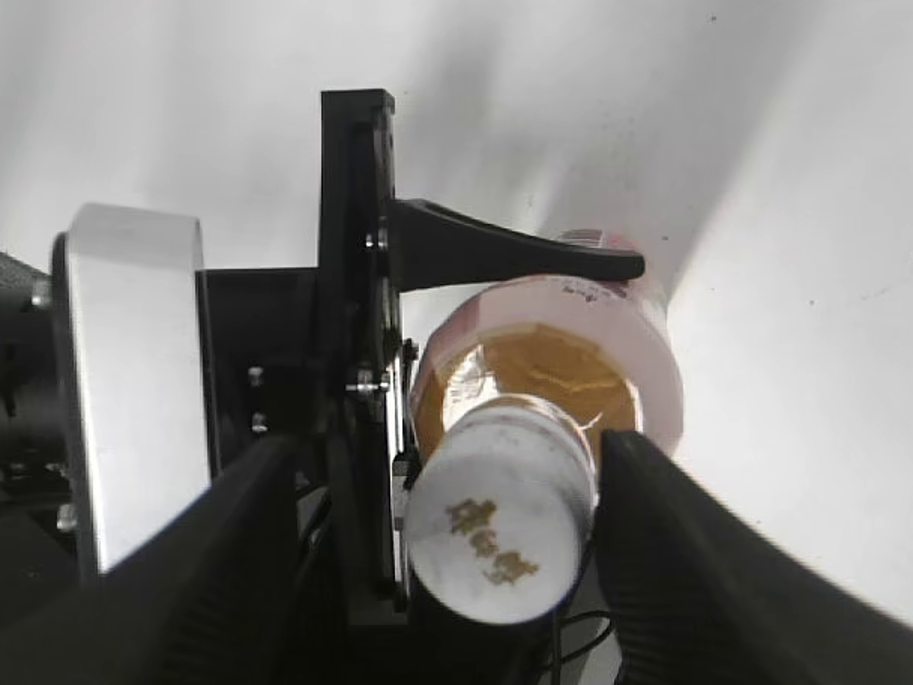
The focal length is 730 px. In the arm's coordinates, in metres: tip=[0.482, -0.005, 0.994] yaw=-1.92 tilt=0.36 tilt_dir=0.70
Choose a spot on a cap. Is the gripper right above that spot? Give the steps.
Cap: pixel (500, 532)
Where the gripper would land: (448, 487)
Gap right in the image ≈ 0.010 m
Gap up in the image ≈ -0.004 m
Image right, in the arm's axes = (cos(yaw), sin(yaw)) = (cos(-1.92), sin(-1.92)) = (-0.342, -0.940)
Image up, in the arm's axes = (-sin(yaw), cos(yaw)) = (0.940, -0.342)
Move = gap right × image right + gap up × image up = 0.010 × (-0.342, -0.940) + (-0.004) × (0.940, -0.342) = (-0.007, -0.008) m
Goal = tip + move = (0.482, -0.005) + (-0.007, -0.008) = (0.475, -0.013) m
Length of the move = √((-0.007)² + (-0.008)²) = 0.011 m
Lined up (within 0.02 m)? 0.011 < 0.02, so yes
